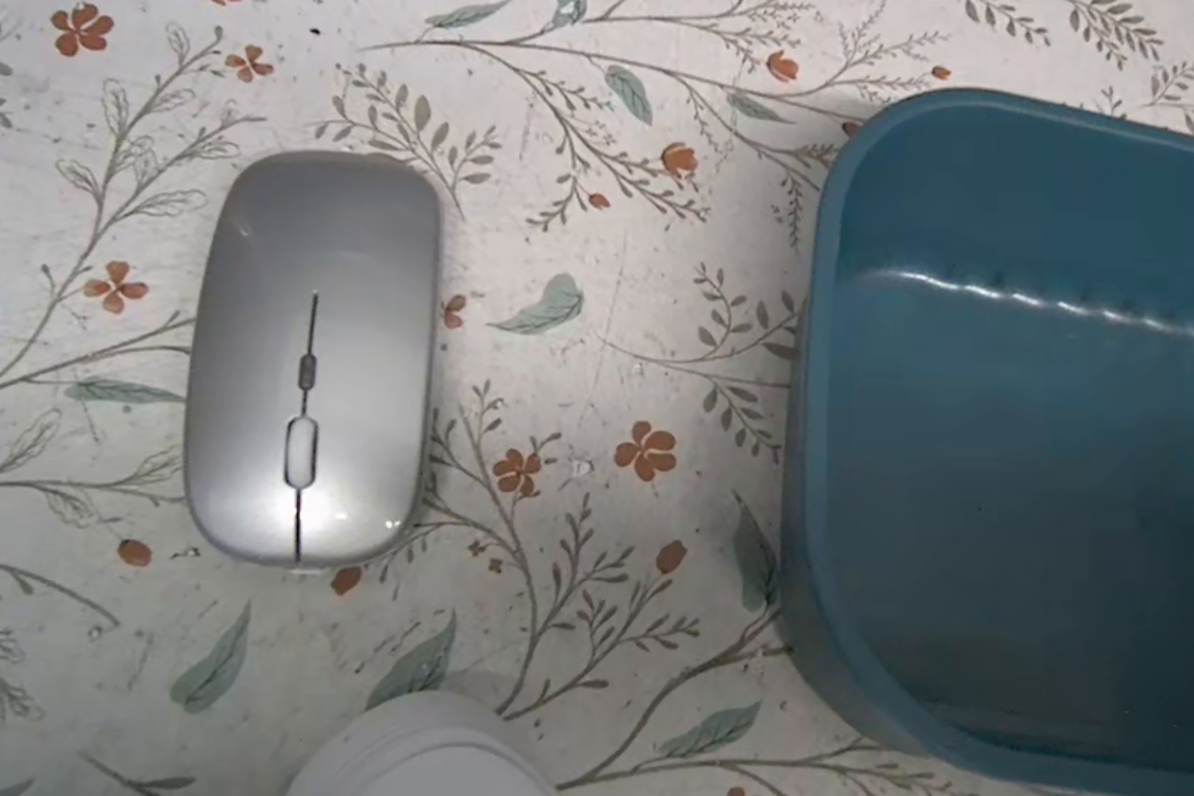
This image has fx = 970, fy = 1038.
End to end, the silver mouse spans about 10 centimetres.
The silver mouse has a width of 6 centimetres.
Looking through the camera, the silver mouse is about 24 centimetres away.
